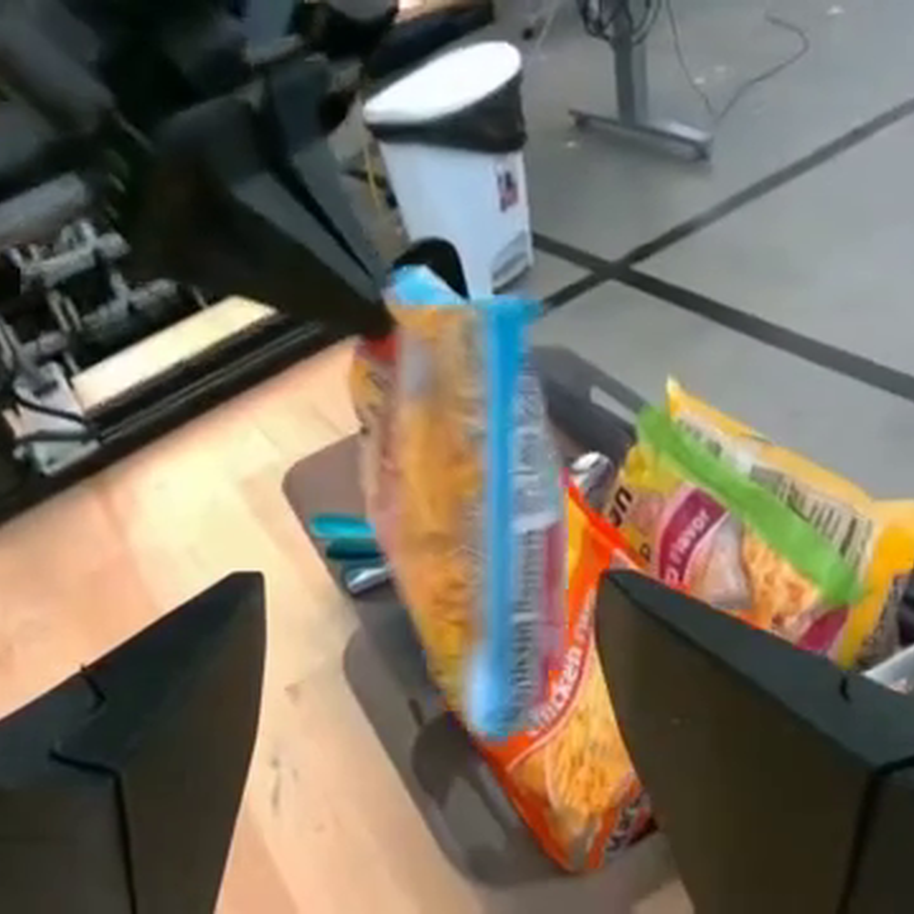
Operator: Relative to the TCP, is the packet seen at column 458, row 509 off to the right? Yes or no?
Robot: yes
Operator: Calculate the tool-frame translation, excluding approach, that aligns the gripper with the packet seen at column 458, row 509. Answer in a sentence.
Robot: It's 0.02 m to the right and 0.03 m down.
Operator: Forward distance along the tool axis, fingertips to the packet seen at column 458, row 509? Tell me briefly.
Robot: Roughly 0.10 m ahead of the tips.
